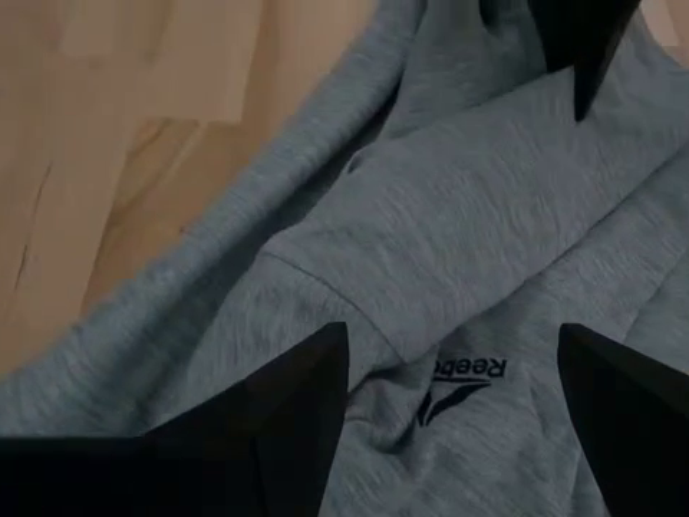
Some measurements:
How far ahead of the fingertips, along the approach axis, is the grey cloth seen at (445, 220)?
Roughly 7.1 centimeters ahead of the tips.
